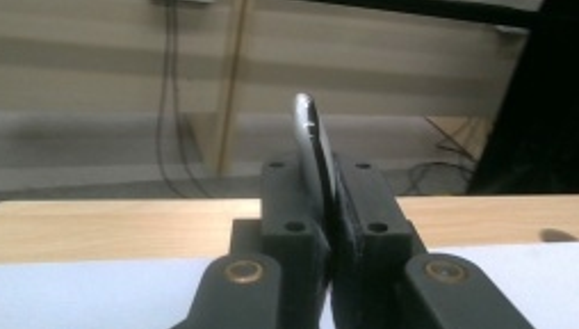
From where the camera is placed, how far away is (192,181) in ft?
5.06

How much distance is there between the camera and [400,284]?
0.08 metres

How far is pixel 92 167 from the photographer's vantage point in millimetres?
1482

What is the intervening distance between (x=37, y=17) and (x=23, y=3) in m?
0.04

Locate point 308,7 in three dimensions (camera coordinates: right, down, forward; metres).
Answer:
(0.052, -0.436, 1.381)

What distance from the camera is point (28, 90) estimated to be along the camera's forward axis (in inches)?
48.76

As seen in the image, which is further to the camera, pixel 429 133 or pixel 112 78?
pixel 429 133

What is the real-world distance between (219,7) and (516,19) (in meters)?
0.73

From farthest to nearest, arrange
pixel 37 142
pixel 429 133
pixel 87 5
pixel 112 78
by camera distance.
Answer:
1. pixel 429 133
2. pixel 37 142
3. pixel 112 78
4. pixel 87 5

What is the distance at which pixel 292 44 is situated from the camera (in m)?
1.43

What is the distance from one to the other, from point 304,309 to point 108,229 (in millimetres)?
349

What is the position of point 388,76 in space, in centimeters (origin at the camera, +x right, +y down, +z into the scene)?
(31.2, -27.8, 158.3)

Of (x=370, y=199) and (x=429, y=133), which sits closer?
(x=370, y=199)

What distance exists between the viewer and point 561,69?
131.0 centimetres

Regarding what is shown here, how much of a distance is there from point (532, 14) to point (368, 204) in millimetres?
1290

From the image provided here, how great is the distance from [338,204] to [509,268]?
1.238 feet

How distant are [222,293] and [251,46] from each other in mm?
1376

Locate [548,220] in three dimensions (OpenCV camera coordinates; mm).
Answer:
(277, 60, 540)

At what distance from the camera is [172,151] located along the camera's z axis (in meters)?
1.55

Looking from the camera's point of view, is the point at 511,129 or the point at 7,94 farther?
the point at 511,129

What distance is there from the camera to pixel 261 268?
74 millimetres

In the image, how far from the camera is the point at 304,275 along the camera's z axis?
8.2cm

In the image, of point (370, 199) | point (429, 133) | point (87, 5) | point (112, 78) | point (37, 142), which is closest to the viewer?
point (370, 199)
